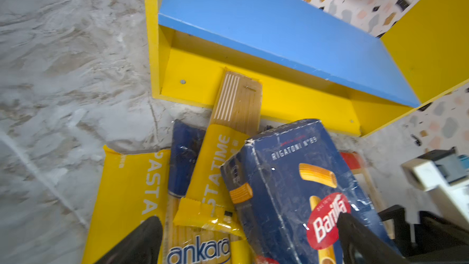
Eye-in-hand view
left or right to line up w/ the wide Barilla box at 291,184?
Right
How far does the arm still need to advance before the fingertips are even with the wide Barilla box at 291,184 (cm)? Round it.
7 centimeters
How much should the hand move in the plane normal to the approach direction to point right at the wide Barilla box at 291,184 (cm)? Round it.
Right by 4 centimeters and down by 4 centimeters
